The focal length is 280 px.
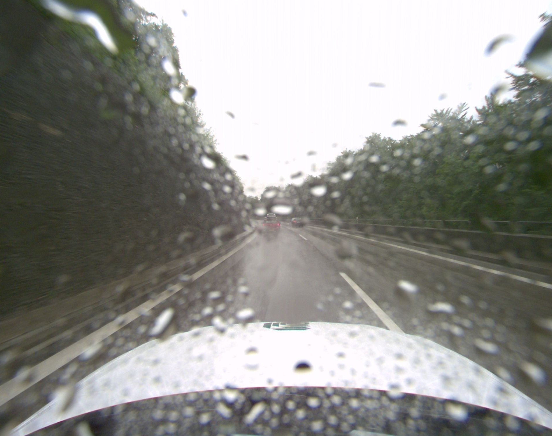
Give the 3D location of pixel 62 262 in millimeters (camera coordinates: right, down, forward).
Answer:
(-3889, 803, 5267)

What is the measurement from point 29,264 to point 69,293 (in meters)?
0.92

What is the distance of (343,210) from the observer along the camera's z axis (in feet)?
153

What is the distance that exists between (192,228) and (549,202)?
1536 centimetres

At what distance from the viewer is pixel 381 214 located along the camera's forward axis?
36374 millimetres

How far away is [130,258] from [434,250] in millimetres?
11349

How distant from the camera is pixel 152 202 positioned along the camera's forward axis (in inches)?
377

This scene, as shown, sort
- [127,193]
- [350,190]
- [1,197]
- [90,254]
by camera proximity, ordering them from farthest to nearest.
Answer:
[350,190] → [127,193] → [90,254] → [1,197]

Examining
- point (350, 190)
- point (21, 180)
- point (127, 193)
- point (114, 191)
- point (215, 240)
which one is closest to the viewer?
point (21, 180)

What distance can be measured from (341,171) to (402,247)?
5532 cm

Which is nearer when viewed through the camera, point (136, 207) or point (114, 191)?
point (114, 191)

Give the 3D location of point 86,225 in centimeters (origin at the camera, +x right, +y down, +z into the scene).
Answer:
(-407, 15, 616)

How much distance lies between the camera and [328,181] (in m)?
70.2

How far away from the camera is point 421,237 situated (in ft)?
48.7

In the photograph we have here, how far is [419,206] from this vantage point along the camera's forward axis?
28475 millimetres

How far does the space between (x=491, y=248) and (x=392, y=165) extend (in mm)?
40151

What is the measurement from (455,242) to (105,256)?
41.4ft

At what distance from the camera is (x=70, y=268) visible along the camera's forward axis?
5.37m

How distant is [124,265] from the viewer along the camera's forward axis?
23.2 ft

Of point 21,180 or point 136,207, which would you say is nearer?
point 21,180

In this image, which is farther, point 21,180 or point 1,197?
point 21,180

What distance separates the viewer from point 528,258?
819 centimetres

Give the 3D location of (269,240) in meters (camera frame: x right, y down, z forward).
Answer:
(-0.53, 1.97, 25.08)
